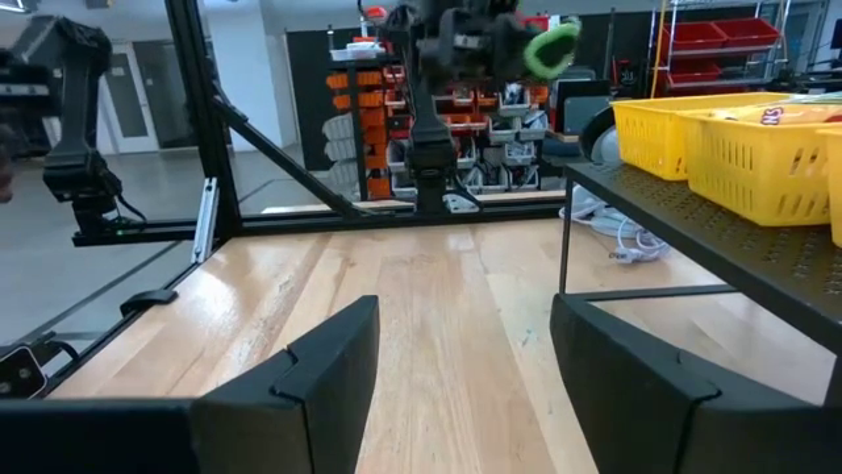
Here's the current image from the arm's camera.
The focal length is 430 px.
Operator: what move, relative to the hand itself, reaches the yellow basket at (755, 163)
(A) right by 171 millimetres / up by 14 millimetres / forward by 133 millimetres
(B) left by 171 millimetres / up by 14 millimetres / forward by 133 millimetres
Robot: (A)
